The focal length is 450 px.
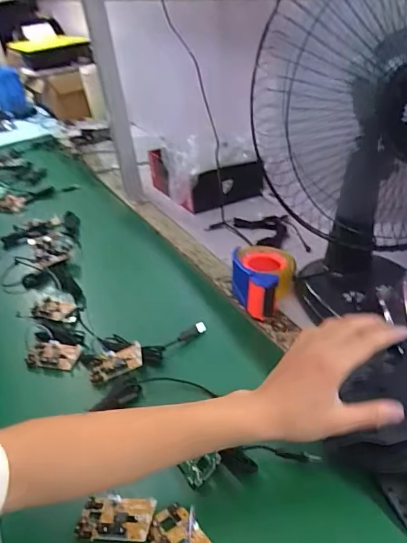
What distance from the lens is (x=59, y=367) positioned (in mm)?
650

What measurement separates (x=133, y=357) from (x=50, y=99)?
190.5 centimetres

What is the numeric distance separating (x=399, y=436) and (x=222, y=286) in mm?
430

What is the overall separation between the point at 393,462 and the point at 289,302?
0.348m

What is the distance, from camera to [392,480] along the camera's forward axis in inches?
16.13

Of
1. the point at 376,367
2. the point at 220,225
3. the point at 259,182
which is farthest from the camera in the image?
the point at 259,182

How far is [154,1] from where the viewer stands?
1.711m

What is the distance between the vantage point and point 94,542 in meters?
0.417

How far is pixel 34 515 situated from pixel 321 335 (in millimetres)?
347

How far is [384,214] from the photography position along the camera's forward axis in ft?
2.095

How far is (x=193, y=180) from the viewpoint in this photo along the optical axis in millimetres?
1024

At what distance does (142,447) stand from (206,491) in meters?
0.121

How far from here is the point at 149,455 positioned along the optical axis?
380mm

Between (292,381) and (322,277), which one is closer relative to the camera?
(292,381)

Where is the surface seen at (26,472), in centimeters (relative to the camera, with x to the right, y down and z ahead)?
(-14.8, 17.0, 35.2)

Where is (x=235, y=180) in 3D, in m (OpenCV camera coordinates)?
(0.077, -0.198, 1.113)

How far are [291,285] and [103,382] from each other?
33.8cm

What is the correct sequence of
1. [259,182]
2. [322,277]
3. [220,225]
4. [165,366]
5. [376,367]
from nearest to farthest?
1. [376,367]
2. [165,366]
3. [322,277]
4. [220,225]
5. [259,182]

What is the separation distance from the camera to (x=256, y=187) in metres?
1.119

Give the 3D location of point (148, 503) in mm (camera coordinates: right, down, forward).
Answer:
(-56, 239, 421)

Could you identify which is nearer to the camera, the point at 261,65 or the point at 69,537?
the point at 69,537

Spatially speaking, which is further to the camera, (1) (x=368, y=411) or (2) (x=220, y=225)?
(2) (x=220, y=225)

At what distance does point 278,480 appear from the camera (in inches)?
17.75
